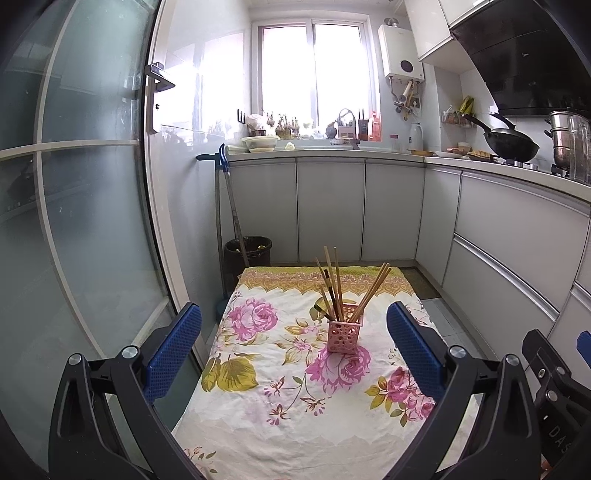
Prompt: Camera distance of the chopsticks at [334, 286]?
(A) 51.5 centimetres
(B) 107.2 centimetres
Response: (A)

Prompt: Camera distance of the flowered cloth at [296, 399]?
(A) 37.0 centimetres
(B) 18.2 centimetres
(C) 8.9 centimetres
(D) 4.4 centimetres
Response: (A)

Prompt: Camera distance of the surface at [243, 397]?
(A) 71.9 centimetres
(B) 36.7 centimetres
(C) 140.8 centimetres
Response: (B)

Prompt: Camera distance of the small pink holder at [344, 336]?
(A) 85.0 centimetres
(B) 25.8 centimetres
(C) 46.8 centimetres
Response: (C)

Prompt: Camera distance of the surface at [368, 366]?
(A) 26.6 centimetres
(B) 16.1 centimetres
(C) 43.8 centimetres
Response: (C)

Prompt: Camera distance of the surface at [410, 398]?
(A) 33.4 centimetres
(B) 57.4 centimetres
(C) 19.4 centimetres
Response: (A)

